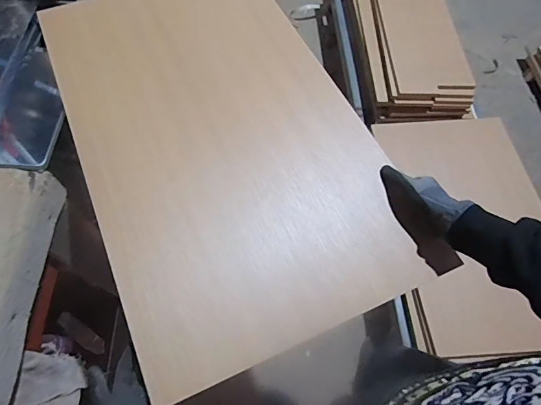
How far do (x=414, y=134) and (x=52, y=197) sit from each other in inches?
55.37

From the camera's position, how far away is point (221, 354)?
52.9 cm

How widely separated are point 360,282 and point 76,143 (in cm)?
53.8

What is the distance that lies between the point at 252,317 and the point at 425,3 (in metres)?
1.65

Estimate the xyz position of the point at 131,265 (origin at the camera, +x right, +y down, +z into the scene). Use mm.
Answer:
(-217, 98, 565)

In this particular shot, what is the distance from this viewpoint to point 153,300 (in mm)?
552

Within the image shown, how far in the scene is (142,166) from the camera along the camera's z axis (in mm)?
636

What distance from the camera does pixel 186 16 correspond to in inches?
31.42

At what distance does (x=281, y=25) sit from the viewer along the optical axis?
82.5 centimetres

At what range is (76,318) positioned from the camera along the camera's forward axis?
3.475 feet

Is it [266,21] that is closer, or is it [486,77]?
[266,21]

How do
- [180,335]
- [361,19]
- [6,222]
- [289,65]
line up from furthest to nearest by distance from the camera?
[361,19] > [289,65] > [6,222] > [180,335]

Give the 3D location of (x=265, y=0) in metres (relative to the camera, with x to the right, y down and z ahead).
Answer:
(-0.015, -0.470, 0.857)

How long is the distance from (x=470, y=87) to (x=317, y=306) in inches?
53.08

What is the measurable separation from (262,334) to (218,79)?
1.619 feet

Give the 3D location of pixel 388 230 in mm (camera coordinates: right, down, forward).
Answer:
(192, 46, 651)

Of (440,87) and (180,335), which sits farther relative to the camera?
(440,87)

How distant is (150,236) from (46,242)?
22.0cm

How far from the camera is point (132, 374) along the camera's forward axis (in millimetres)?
529

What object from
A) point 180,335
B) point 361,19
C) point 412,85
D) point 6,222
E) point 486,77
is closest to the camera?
point 180,335

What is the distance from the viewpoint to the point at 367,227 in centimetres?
64.7

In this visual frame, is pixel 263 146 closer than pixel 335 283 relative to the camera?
No

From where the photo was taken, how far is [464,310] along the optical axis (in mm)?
1165
